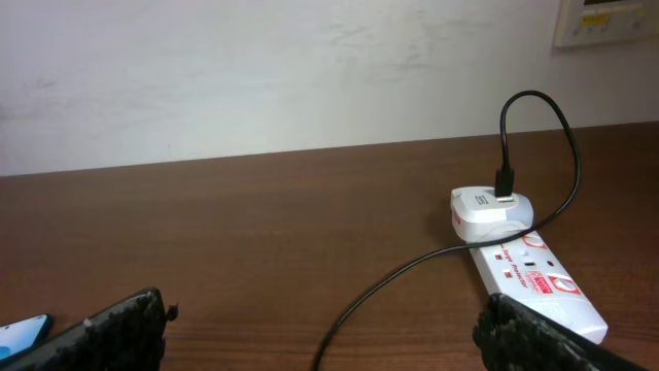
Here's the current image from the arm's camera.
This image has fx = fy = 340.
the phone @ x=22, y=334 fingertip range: 370 mm
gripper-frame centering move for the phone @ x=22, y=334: left: 284 mm, then down: 184 mm
